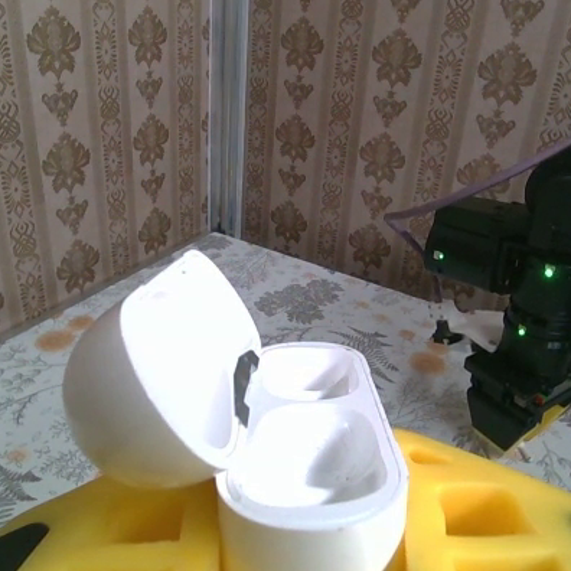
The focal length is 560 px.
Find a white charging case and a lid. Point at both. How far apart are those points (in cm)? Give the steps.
White charging case: pixel (176, 398), depth ~ 5.6 cm
Lid: pixel (155, 415), depth ~ 5.1 cm
Offset across the image ~ 0.1 cm
Depth offset = 5.6 - 5.1 = 0.5 cm
Straight-line distance = sqrt(offset across the image**2 + depth offset**2) = sqrt(0.1**2 + 0.5**2) = 0.5 cm
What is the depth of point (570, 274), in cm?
40.7
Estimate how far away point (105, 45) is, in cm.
66.1
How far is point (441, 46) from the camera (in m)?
0.691
